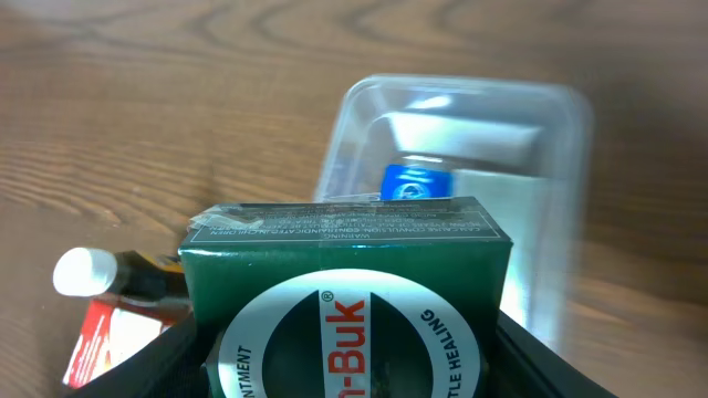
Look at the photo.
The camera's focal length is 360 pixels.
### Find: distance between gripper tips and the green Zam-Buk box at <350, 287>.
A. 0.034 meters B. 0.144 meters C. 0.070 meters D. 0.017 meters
A. 0.034 meters

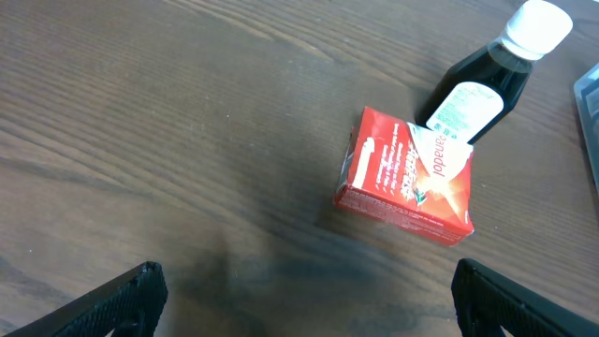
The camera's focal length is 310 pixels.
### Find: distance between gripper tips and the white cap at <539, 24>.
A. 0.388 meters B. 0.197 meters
B. 0.197 meters

